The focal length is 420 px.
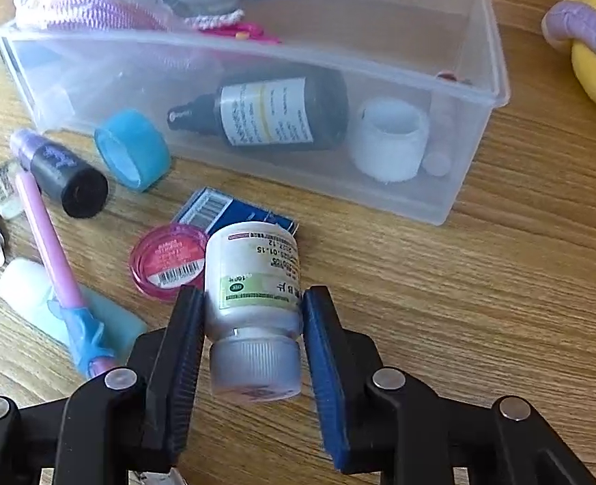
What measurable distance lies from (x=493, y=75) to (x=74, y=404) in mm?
160

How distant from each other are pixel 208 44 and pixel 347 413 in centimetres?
13.4

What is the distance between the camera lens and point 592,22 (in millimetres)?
182

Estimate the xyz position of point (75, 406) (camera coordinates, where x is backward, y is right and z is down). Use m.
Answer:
(-0.066, -0.040, 0.032)

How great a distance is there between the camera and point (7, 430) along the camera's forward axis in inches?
2.29

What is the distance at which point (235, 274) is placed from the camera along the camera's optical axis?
114 mm

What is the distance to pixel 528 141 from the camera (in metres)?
0.224

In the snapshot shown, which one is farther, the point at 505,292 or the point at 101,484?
the point at 505,292

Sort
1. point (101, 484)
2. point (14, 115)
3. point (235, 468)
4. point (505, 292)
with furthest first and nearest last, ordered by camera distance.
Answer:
point (14, 115)
point (505, 292)
point (235, 468)
point (101, 484)

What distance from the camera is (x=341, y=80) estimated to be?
0.141 metres

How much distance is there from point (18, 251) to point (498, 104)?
0.707 feet

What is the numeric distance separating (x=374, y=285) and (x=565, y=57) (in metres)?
0.304

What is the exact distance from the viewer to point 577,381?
0.137 metres

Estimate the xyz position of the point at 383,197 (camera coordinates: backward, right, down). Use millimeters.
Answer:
(-183, 38, -19)

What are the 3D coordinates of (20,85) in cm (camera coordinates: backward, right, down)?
(-20.0, -16.6, -9.1)

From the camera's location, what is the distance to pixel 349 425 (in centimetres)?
7.4

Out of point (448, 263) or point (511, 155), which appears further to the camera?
point (511, 155)

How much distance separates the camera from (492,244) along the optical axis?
17.9cm

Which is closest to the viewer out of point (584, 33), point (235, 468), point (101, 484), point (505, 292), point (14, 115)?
point (101, 484)

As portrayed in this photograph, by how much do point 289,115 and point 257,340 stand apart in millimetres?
96

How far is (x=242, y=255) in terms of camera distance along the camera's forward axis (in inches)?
4.63

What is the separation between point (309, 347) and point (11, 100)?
305 mm

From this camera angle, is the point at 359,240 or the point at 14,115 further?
the point at 14,115
